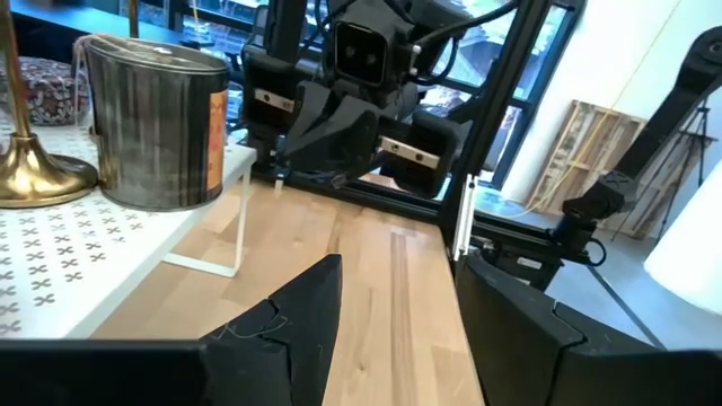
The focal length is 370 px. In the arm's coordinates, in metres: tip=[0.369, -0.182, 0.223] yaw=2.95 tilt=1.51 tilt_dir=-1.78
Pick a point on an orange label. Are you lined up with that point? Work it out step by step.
Orange label: at (219, 97)
Going straight down, the gripper lands: below the image
Gap right in the image ≈ -0.106 m
Gap up in the image ≈ 0.143 m
Image right, in the arm's axes = (cos(yaw), sin(yaw)) = (cos(2.95), sin(2.95)) = (-0.982, 0.190)
Image up, in the arm's axes = (-sin(yaw), cos(yaw)) = (-0.190, -0.982)
Move = gap right × image right + gap up × image up = -0.106 × (-0.982, 0.190) + 0.143 × (-0.190, -0.982) = (0.077, -0.161) m
New position = tip + move = (0.369, -0.182) + (0.077, -0.161) = (0.446, -0.343) m
Distance to move = √(0.077² + (-0.161)²) = 0.178 m
Lined up (within 0.02 m)? 0.178 ≥ 0.02, so no
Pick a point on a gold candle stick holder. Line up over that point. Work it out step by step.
Gold candle stick holder: at (46, 179)
Going straight down, the gripper lands: below the image
Gap right in the image ≈ -0.187 m
Gap up in the image ≈ 0.110 m
Image right, in the arm's axes = (cos(yaw), sin(yaw)) = (cos(2.95), sin(2.95)) = (-0.982, 0.190)
Image up, in the arm's axes = (-sin(yaw), cos(yaw)) = (-0.190, -0.982)
Move = gap right × image right + gap up × image up = -0.187 × (-0.982, 0.190) + 0.110 × (-0.190, -0.982) = (0.163, -0.144) m
New position = tip + move = (0.369, -0.182) + (0.163, -0.144) = (0.532, -0.326) m
Distance to move = √(0.163² + (-0.144)²) = 0.217 m
Lined up to begin with (within 0.02 m)? 0.217 ≥ 0.02, so no
